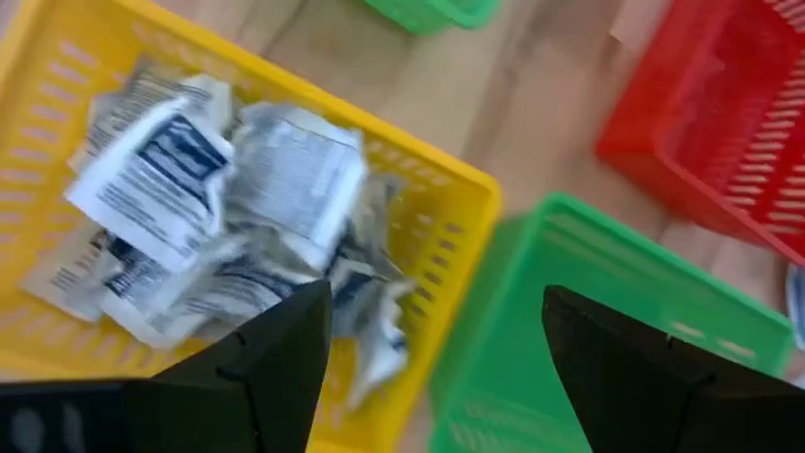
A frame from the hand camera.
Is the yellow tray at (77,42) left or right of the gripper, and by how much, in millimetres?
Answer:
About 115 millimetres left.
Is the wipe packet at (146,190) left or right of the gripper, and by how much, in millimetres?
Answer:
About 90 millimetres left.
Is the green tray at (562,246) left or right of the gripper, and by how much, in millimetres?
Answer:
About 74 millimetres right.
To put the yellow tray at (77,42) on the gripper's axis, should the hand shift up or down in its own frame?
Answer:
Move the gripper up.
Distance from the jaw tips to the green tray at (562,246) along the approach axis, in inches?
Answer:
Close to 4.2 inches.
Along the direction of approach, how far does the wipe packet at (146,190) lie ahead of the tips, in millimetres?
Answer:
About 25 millimetres, forward only.
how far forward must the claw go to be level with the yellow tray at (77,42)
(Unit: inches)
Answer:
About 1.7 inches, forward only.
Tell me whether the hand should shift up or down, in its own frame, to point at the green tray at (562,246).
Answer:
Go down.
